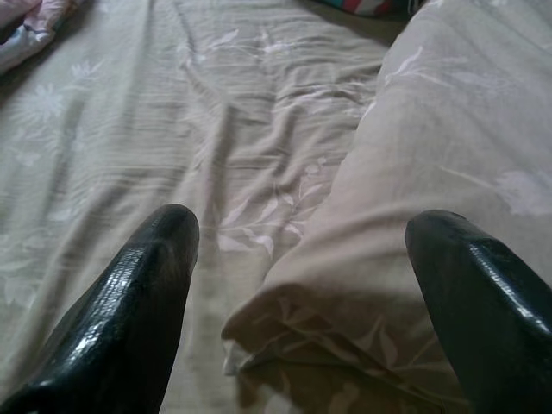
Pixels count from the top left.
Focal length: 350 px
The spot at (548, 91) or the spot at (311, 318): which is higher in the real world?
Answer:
the spot at (548, 91)
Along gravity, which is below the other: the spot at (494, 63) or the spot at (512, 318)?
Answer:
the spot at (494, 63)
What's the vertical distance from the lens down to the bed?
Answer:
around 34.3 cm
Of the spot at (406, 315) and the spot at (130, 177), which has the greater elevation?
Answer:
the spot at (406, 315)
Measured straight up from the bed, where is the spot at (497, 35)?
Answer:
around 12.1 cm
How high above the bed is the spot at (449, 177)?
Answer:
around 11.5 cm
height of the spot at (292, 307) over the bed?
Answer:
around 7.7 cm
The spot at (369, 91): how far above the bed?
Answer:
around 0.0 cm
